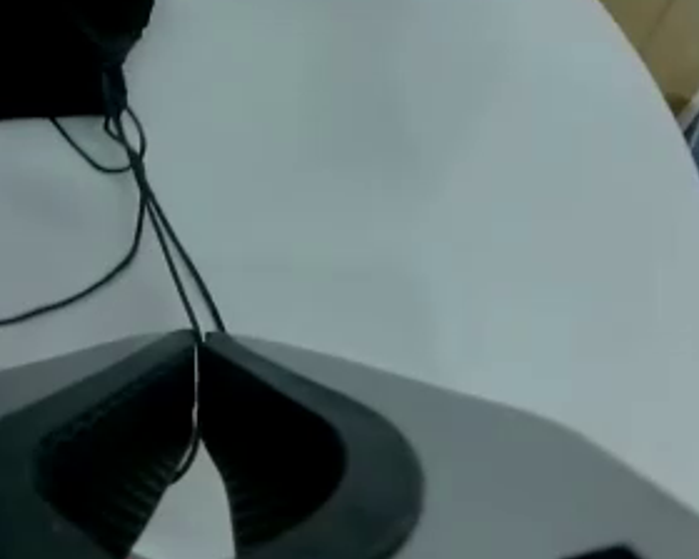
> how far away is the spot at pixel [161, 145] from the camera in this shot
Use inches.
6.0 inches, roughly.
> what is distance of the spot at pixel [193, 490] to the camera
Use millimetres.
Roughly 117 millimetres from the viewpoint.
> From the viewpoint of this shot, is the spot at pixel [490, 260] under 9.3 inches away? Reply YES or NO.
YES
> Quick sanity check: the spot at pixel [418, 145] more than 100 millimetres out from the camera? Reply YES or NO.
YES
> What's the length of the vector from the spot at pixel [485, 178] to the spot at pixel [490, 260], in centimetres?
Roughly 4.2 centimetres.
